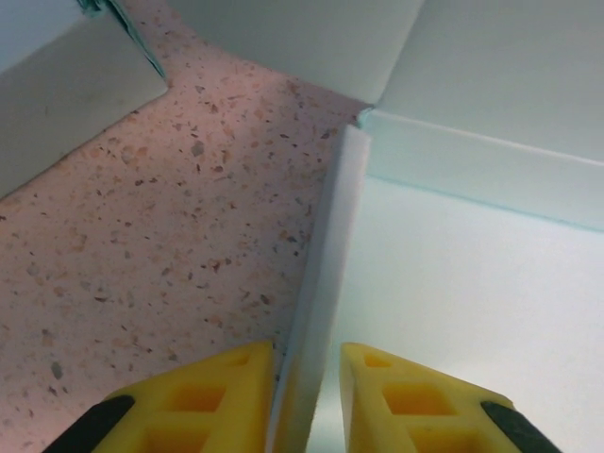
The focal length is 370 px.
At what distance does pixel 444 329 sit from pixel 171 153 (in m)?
0.10

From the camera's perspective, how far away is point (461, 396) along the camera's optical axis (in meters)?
0.06

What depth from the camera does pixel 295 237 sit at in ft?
0.39

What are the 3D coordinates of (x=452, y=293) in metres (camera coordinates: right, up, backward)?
(0.048, -0.022, -0.117)

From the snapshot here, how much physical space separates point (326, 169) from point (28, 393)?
12.1 cm

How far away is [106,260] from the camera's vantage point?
0.394 feet

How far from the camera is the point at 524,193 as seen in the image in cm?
10.7

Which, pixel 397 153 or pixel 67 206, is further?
pixel 67 206

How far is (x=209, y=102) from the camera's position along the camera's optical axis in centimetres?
12.2

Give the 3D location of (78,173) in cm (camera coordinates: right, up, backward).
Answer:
(-7.4, 1.8, -12.2)

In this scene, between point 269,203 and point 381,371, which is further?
point 269,203

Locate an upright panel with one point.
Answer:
(326, 256)

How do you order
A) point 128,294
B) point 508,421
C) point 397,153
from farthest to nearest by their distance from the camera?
point 128,294, point 397,153, point 508,421

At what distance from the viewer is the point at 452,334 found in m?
0.12

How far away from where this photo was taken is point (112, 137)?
4.80 inches

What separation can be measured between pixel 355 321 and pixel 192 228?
6.1cm

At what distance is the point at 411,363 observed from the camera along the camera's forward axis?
0.252ft
